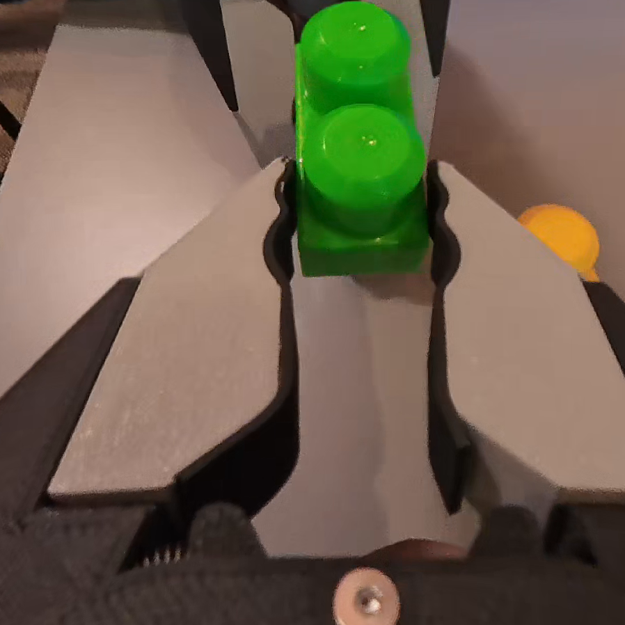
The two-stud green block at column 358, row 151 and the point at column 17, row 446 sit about 3.0 in from each other.
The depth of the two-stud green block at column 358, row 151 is 4.4 in.
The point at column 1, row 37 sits 55.0 in from the camera.
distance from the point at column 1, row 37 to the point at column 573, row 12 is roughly 61.1 in
